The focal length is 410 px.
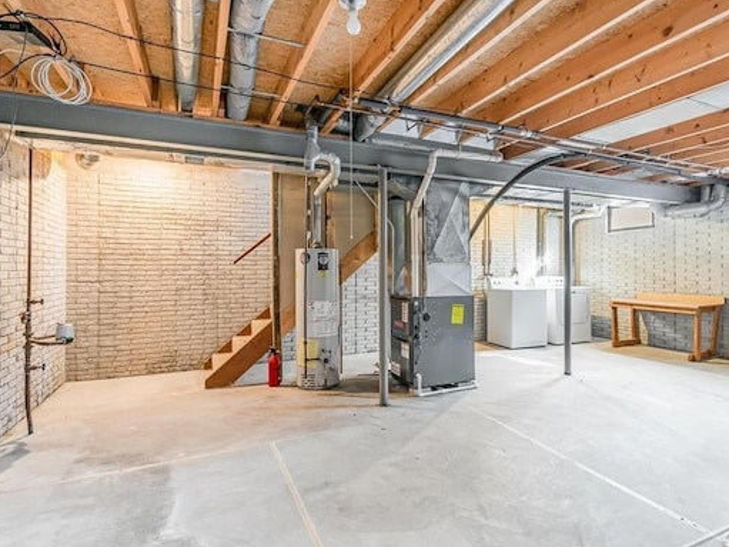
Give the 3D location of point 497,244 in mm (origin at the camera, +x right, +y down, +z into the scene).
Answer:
(2508, -540, 7589)

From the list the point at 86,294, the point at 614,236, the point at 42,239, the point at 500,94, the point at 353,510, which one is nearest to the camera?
the point at 353,510

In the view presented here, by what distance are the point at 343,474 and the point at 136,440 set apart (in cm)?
175

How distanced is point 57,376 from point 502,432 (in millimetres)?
4756

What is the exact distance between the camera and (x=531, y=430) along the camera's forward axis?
3273 millimetres

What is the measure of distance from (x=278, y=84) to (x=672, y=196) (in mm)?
5737

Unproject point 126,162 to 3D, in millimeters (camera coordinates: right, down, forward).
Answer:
(-2961, -1401, 5372)

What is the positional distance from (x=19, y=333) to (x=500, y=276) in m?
6.72

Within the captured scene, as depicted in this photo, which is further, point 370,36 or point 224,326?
point 224,326

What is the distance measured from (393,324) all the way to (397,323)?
0.42 feet

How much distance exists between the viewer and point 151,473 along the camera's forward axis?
9.14 feet

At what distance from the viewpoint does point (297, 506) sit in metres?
2.33

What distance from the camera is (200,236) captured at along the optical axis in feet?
18.8

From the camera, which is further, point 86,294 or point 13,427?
point 86,294

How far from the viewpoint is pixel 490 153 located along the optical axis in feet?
14.2

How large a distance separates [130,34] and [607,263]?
793 cm

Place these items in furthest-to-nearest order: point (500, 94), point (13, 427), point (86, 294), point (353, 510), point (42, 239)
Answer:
point (86, 294) > point (42, 239) > point (13, 427) > point (500, 94) > point (353, 510)

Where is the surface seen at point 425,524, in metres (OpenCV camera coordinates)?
(0.32, 1.27, 2.11)

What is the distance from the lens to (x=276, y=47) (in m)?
2.78

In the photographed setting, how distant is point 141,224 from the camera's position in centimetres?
546

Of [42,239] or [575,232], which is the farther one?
[575,232]

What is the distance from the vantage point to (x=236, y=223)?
5.91 m

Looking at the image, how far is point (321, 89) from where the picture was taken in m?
3.36
